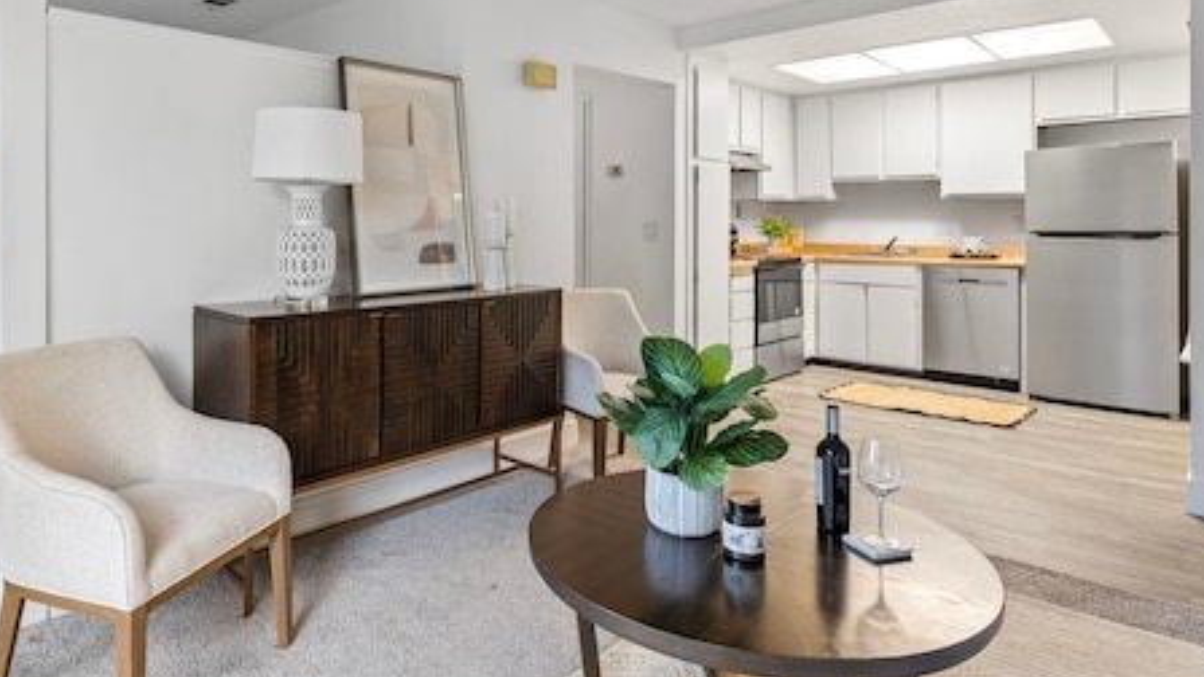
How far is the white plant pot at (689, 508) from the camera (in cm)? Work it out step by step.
Edge pixels: (643, 503), (724, 503)
True size ≈ 17.8 cm
Size in pixels = 724 - 643 = 81 px
Focal length ≈ 790 px
Distance from the camera = focal length * true size / size in pixels = 790 * 17.8 / 81 = 173.6 cm
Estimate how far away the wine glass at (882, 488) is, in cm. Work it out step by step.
Edge pixels: (878, 437), (887, 553)
True size ≈ 24.5 cm
Size in pixels = sqrt((887 - 878)^2 + (553 - 437)^2) = 116 px
Distance from the camera = focal length * true size / size in pixels = 790 * 24.5 / 116 = 166.9 cm
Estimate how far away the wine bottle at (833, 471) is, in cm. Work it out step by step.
Edge pixels: (833, 403), (833, 539)
True size ≈ 29.7 cm
Size in pixels = 539 - 403 = 136 px
Distance from the camera = focal length * true size / size in pixels = 790 * 29.7 / 136 = 172.5 cm
